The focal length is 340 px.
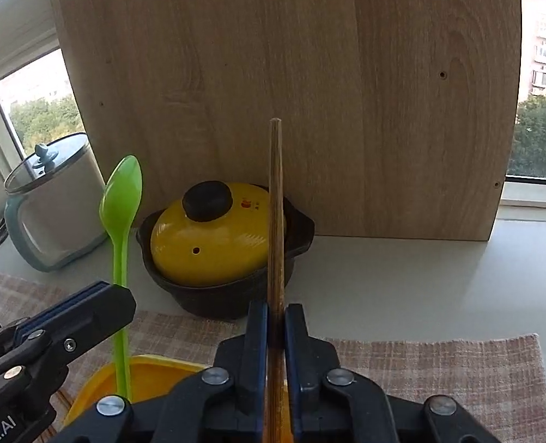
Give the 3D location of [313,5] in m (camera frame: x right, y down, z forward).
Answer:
(0.039, -0.207, 0.271)

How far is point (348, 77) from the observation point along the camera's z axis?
30.8cm

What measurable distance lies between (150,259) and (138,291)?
0.311ft

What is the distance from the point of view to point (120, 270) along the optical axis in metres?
0.14

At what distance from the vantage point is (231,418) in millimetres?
69

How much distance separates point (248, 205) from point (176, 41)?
201mm

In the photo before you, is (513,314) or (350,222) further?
(350,222)

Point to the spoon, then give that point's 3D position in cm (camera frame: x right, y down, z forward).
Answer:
(121, 198), at (-7.1, -1.1, 14.5)

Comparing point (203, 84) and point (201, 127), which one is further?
point (201, 127)

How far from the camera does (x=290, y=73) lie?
31.9cm

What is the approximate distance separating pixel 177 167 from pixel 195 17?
0.20m

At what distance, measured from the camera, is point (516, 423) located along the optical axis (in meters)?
0.20

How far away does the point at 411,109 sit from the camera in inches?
12.19

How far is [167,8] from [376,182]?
0.31 metres

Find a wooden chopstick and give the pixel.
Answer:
[275, 198]

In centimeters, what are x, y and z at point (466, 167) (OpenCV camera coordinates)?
(21.7, -6.1, 32.8)

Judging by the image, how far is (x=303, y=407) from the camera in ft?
0.24

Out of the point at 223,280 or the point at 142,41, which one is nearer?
the point at 223,280

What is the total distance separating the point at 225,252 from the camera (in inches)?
11.95
